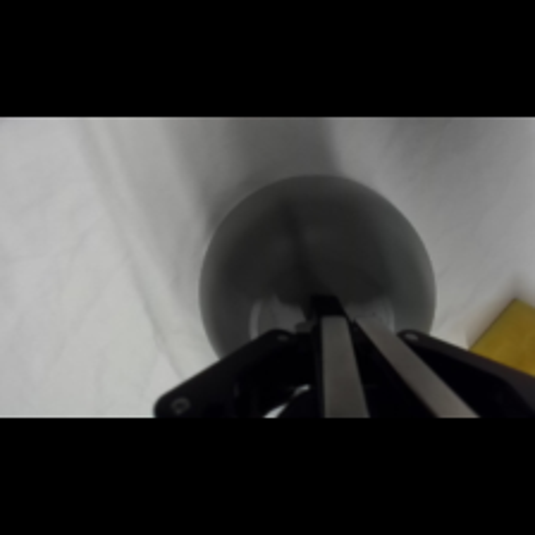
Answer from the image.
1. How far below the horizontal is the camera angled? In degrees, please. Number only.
76
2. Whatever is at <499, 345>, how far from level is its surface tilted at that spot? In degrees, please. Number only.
84
